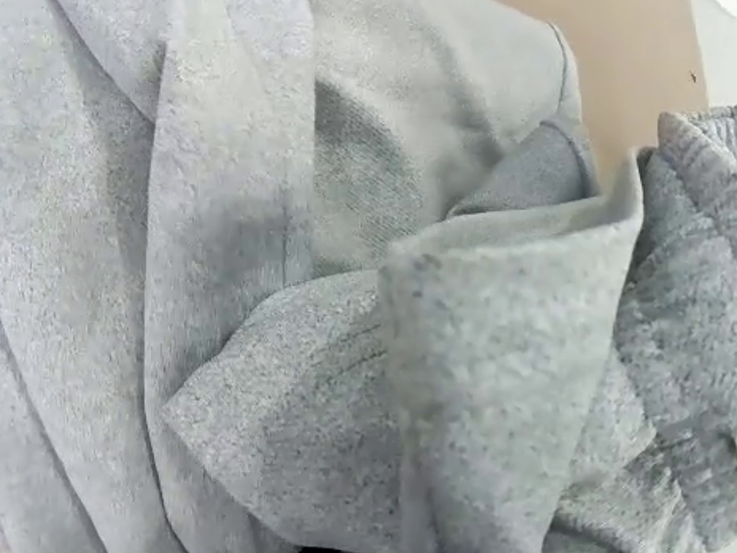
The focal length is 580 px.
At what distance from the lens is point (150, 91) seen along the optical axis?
139mm

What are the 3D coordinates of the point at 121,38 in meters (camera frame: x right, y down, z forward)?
(-0.065, -0.062, 0.132)

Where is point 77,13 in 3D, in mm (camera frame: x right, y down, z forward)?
(-77, -70, 128)

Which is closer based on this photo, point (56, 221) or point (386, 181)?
point (56, 221)

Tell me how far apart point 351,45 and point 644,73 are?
0.337m

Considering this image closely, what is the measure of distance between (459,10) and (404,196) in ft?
0.314

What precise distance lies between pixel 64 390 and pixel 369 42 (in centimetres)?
15.3

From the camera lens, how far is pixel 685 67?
51.6 centimetres

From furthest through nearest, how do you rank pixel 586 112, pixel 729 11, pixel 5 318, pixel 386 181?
pixel 729 11 > pixel 586 112 > pixel 386 181 > pixel 5 318

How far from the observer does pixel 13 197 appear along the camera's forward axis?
0.125 meters

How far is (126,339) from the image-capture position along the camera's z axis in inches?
5.62

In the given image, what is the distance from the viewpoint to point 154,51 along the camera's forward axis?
0.135 metres

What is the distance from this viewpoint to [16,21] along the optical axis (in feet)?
0.401

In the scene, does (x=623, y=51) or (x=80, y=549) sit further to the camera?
(x=623, y=51)

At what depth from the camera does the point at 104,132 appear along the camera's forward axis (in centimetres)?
14.3

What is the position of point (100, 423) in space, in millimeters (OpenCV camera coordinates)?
(-69, 37, 135)

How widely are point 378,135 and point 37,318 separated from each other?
12.5 cm

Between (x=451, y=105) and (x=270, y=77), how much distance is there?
0.098 metres

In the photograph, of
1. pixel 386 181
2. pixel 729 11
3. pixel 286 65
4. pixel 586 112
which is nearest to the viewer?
pixel 286 65

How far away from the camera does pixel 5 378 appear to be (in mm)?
124

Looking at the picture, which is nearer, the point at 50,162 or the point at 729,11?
the point at 50,162

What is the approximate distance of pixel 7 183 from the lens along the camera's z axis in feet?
0.403

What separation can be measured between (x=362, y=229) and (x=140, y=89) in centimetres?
8.9
